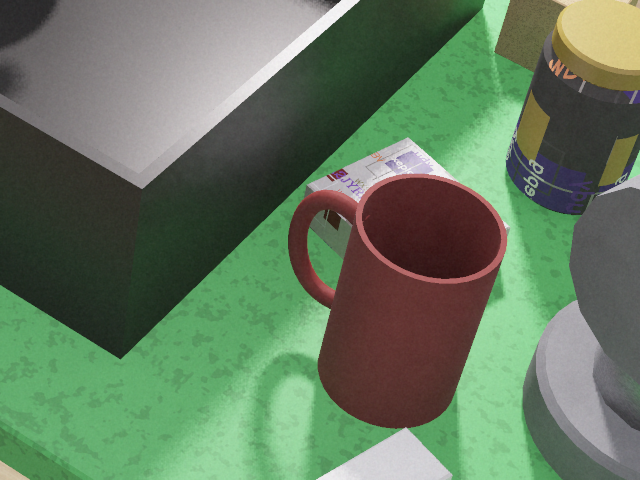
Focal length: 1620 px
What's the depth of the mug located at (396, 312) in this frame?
0.76 meters

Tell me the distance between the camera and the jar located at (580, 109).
0.89 meters

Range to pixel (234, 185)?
0.84 meters

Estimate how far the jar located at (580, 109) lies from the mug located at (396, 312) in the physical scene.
0.20 meters

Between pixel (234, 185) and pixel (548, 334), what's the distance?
0.18 meters

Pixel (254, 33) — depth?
1.02 meters

